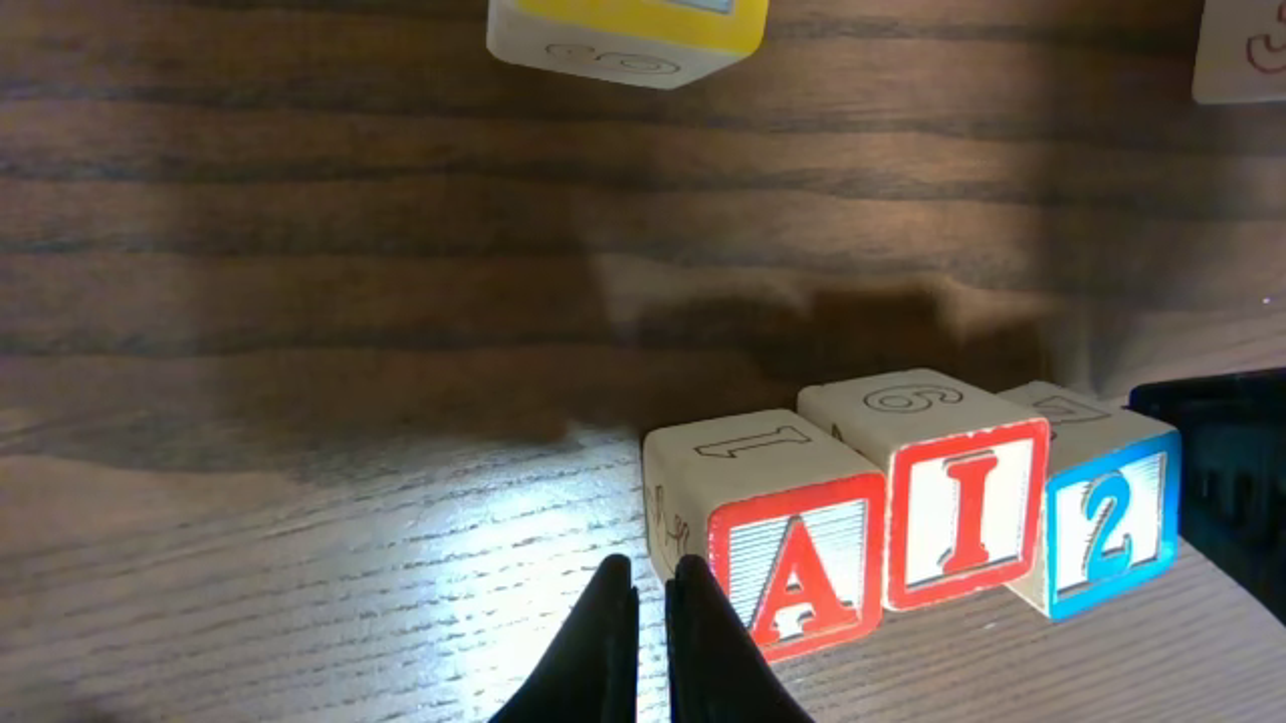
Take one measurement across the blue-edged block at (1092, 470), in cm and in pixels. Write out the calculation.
Real span ≈ 3.7 cm
Endpoints: (1090, 398), (1098, 602)
Span in pixels = √((1098 − 1090)² + (602 − 398)²) = 204 px
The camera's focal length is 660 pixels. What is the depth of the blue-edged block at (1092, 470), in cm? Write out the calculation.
Depth = focal length × real span ÷ span in pixels = 660 × 3.7 ÷ 204 = 12.0 cm
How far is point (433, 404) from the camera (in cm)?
10.5
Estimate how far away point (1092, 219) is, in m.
0.133
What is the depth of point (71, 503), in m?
0.094
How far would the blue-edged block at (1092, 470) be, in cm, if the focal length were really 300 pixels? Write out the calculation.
Depth = focal length × real span ÷ span in pixels = 300 × 3.7 ÷ 204 = 5.4 cm
